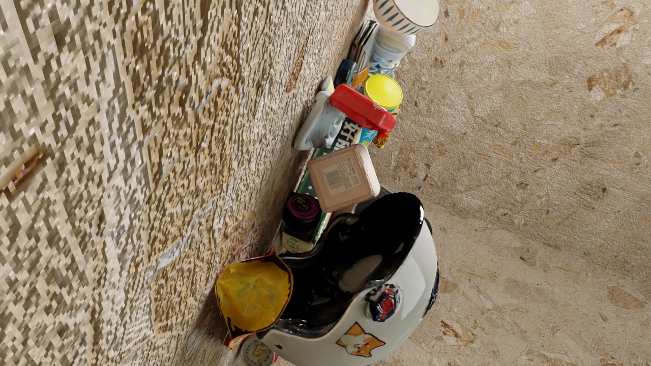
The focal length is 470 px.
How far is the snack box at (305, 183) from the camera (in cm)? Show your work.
Edges: (347, 119), (292, 252)
Physical span ≈ 25.4 cm
Apparent span = √((347 − 292)² + (252 − 119)²) = 144 px
Distance = focal length × physical span / apparent span = 470 × 25.4 / 144 = 82.9 cm
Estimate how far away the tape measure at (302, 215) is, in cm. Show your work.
Edges: (302, 193), (302, 233)
Physical span ≈ 5.9 cm
Apparent span = 233 − 193 = 40 px
Distance = focal length × physical span / apparent span = 470 × 5.9 / 40 = 69.3 cm
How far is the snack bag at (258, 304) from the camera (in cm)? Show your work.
Edges: (217, 305), (293, 277)
Physical span ≈ 9.4 cm
Apparent span = √((293 − 217)² + (305 − 277)²) = 81 px
Distance = focal length × physical span / apparent span = 470 × 9.4 / 81 = 54.5 cm
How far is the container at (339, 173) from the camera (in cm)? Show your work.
Edges: (313, 188), (373, 167)
Physical span ≈ 9.3 cm
Apparent span = √((373 − 313)² + (188 − 167)²) = 64 px
Distance = focal length × physical span / apparent span = 470 × 9.3 / 64 = 68.3 cm
